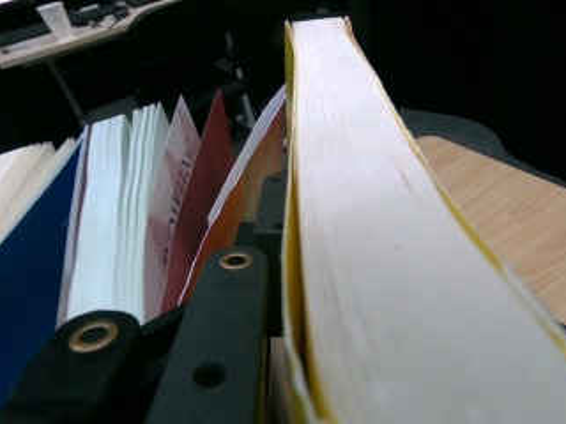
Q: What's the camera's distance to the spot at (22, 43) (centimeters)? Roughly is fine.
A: I'd say 129 cm.
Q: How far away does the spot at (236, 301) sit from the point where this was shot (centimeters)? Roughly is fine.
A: Around 7 cm.
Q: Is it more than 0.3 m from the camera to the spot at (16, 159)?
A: Nope.
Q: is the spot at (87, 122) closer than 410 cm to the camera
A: Yep.
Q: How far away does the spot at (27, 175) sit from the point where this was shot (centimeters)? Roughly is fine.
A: The depth is 17 cm.
